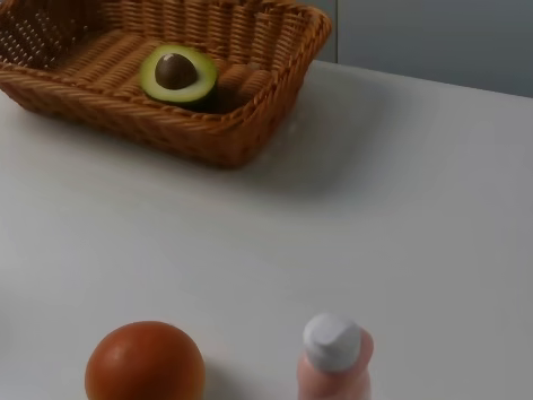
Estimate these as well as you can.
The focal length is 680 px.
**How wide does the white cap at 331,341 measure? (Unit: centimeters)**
2.6 cm

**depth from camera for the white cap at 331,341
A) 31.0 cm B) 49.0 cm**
A)

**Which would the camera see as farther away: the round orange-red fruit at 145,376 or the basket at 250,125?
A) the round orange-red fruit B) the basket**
B)

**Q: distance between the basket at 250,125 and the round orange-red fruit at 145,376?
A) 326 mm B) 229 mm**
B)

